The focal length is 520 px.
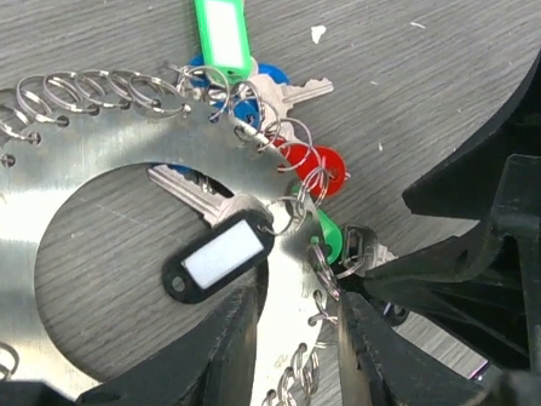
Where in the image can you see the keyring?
(81, 125)

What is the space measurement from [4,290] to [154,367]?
11.9 cm

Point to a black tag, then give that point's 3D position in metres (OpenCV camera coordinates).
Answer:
(217, 256), at (-0.020, 0.021, 0.206)

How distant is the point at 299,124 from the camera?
0.796ft

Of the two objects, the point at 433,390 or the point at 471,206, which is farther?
the point at 471,206

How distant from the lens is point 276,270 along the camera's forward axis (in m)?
0.21

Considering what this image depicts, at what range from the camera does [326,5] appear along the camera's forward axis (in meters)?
0.26

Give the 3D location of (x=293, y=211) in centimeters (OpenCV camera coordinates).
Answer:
(1.0, 0.4, 21.7)

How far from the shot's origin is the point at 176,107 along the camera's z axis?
20.9 cm

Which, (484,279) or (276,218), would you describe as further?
(276,218)

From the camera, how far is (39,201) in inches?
7.47

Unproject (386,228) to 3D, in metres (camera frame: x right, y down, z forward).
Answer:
(0.057, 0.013, 0.254)

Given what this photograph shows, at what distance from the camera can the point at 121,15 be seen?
21.9 centimetres

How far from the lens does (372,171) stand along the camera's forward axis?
0.26m

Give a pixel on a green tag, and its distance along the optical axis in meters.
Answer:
(223,22), 0.227 meters

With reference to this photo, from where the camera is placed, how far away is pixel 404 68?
0.28 metres

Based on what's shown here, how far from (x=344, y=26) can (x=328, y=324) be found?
14.6 cm

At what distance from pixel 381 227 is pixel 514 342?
0.09 metres

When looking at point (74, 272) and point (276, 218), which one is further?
point (276, 218)

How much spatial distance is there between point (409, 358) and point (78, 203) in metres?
0.15
